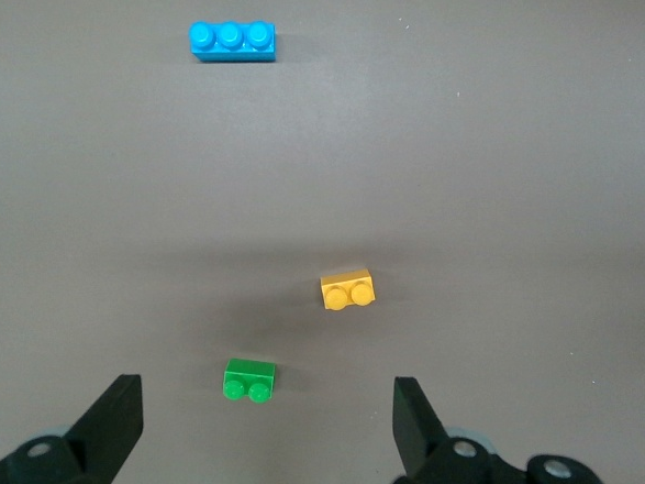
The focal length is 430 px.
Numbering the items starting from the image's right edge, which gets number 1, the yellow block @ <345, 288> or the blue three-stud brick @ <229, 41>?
the yellow block
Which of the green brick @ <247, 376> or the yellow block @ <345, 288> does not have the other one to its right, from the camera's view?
the yellow block
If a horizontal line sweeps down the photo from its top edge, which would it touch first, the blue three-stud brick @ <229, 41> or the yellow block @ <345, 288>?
the blue three-stud brick
